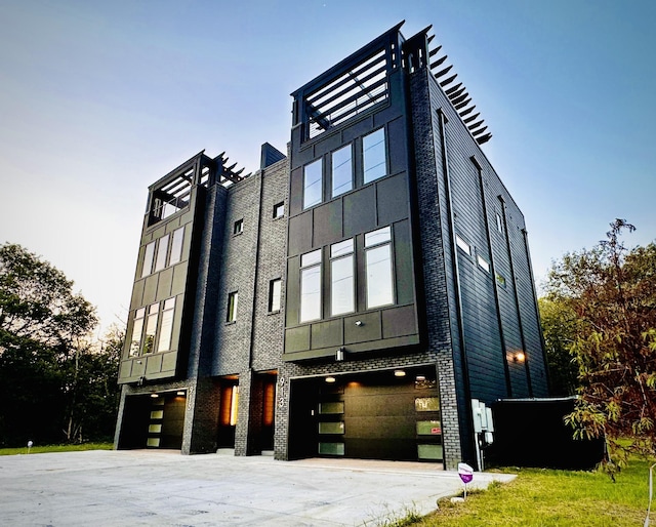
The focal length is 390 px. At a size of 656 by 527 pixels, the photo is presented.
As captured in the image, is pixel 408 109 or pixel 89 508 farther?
pixel 408 109

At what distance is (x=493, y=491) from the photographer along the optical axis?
566cm

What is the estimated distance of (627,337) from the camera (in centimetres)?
316

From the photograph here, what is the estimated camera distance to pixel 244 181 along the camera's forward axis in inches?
645

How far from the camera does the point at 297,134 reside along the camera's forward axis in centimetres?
1375

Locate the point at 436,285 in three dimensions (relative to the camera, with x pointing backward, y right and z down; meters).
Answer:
(-9.33, 2.58, 0.53)

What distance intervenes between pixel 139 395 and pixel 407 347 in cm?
1334

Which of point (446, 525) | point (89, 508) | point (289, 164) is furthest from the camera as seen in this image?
point (289, 164)

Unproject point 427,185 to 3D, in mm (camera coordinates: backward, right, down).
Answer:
(-10281, 2632, -2065)

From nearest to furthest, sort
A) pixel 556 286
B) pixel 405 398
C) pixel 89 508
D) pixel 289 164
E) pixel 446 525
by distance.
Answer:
pixel 446 525 → pixel 89 508 → pixel 405 398 → pixel 289 164 → pixel 556 286

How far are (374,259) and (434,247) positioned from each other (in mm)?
1524

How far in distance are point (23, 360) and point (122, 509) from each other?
21904 millimetres

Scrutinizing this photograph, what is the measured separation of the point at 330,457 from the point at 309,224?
710 centimetres

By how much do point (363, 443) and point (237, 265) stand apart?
7945 mm

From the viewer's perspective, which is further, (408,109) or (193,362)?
(193,362)

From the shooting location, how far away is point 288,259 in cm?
1228

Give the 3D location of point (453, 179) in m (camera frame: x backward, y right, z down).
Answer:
(-11.28, 3.63, -2.41)

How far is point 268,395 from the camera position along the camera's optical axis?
1395 centimetres

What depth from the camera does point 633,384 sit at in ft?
10.4

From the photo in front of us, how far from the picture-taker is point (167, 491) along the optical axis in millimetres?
6051

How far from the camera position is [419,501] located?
5.04 metres

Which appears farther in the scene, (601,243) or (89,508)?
(89,508)

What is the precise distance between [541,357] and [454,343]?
1049 cm
